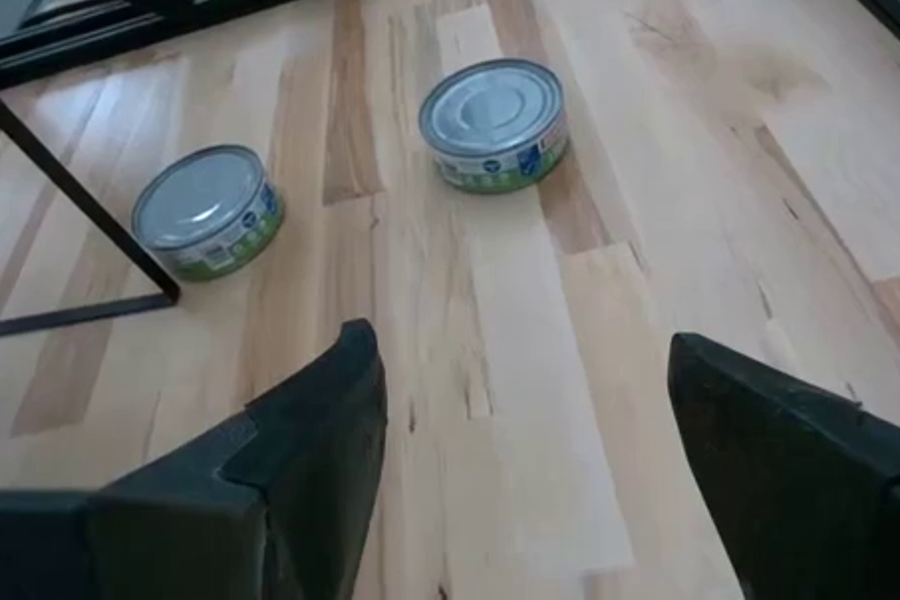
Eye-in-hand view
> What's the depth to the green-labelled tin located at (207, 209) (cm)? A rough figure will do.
roughly 38 centimeters
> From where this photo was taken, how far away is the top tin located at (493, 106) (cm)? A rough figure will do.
roughly 37 centimeters
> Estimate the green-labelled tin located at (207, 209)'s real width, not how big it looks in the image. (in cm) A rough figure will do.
roughly 8 centimeters
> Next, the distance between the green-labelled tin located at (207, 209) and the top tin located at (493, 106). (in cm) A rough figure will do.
roughly 18 centimeters
